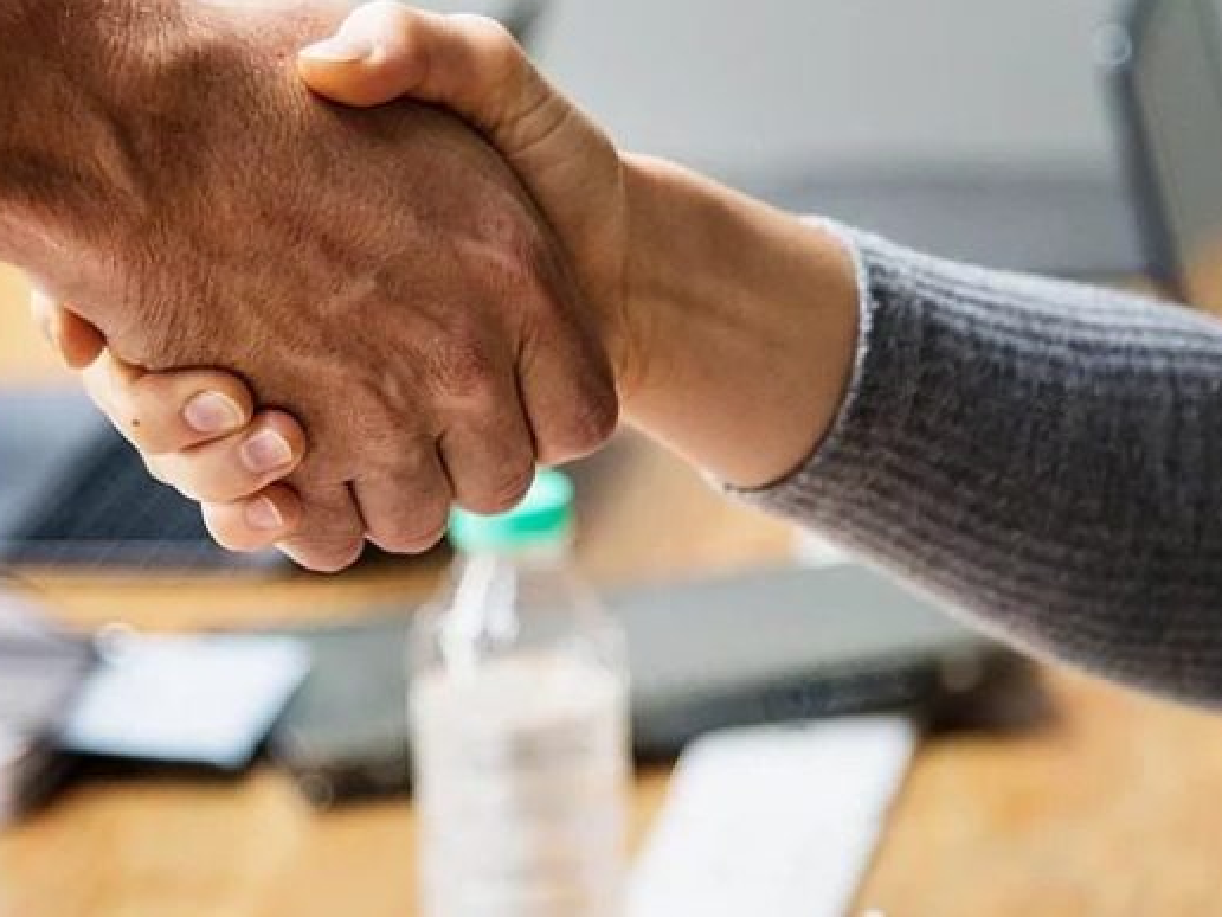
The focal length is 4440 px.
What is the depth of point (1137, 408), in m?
1.649
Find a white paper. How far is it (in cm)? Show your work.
Pixel: (185, 697)
Edges: (65, 721), (304, 676)
Size in the image = sqrt((304 - 65)^2 + (721 - 676)^2) = 243 px
Actual size: about 10.0 cm
Distance = focal length * actual size / size in the image = 4440 * 10.0 / 243 = 182.7 cm
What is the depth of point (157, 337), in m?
1.569
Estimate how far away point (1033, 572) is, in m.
1.638
